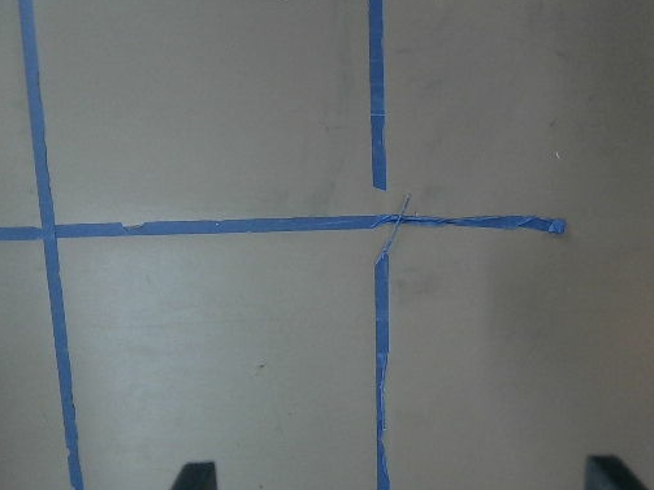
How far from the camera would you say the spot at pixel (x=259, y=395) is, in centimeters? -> Its depth is about 46.3 cm.
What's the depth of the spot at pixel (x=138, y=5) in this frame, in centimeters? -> Looks like 42.4 cm.
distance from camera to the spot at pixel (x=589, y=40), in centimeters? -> Its depth is about 41.5 cm.
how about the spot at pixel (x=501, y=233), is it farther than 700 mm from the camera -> nope
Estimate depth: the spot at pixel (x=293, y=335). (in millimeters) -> It's about 455 mm away.
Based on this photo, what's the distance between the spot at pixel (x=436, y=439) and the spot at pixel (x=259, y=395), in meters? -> Best guess: 0.141 m.
